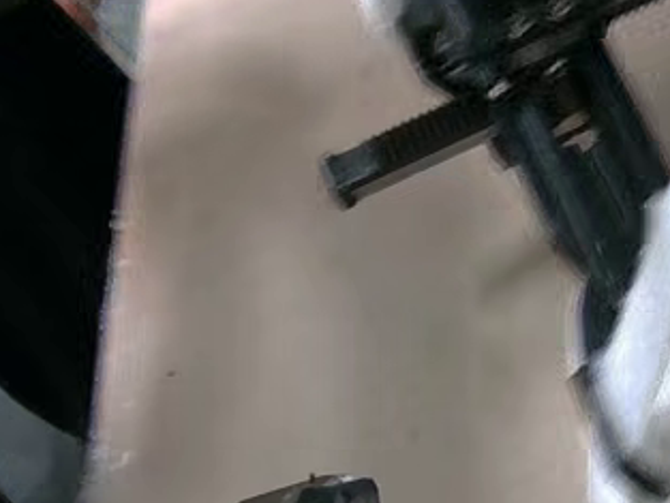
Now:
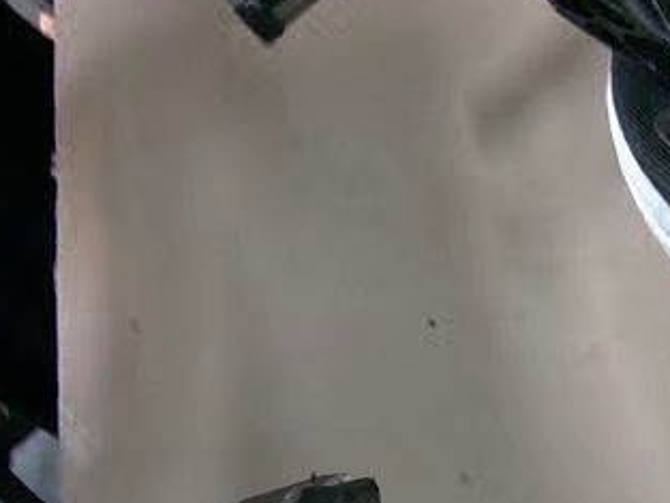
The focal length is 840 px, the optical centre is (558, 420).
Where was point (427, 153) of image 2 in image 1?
[437, 291]
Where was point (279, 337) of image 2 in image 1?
[296, 408]
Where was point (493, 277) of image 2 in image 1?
[471, 403]
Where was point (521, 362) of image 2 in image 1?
[480, 473]
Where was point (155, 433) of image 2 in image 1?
[179, 462]
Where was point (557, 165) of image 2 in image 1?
[533, 329]
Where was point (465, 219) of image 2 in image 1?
[458, 352]
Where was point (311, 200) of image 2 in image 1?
[339, 304]
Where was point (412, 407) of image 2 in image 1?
[392, 489]
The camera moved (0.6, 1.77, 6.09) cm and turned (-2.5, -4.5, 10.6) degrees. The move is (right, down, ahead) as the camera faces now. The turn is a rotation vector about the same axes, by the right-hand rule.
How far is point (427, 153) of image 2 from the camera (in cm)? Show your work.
In image 1: (437, 291)
Lens distortion: small
Without the rotation = (437, 291) rotated by (2.5, 4.5, -10.6) degrees = (478, 273)
Parallax in y = 273 - 153 = 120 px
Pixels from centre = 273 - 420 = -147 px
Depth = (focal length * move down - pixels from centre * move ahead) / parallax = (840 * 1.77 - (-147) * 6.09) / 120 = (1486.8 - (-895.23)) / 120 = 2382.03 / 120 = 19.9 cm
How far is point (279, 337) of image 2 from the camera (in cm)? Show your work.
In image 1: (296, 408)
Lens distortion: small
Without the rotation = (296, 408) rotated by (2.5, 4.5, -10.6) degrees = (365, 414)
Parallax in x = 365 - 279 = 86 px
Pixels from centre = 365 - 558 = -193 px
Depth = (focal length * move right - pixels from centre * move ahead) / parallax = (840 * 0.6 - (-193) * 6.09) / 86 = (504 - (-1175.37)) / 86 = 1679.37 / 86 = 19.5 cm
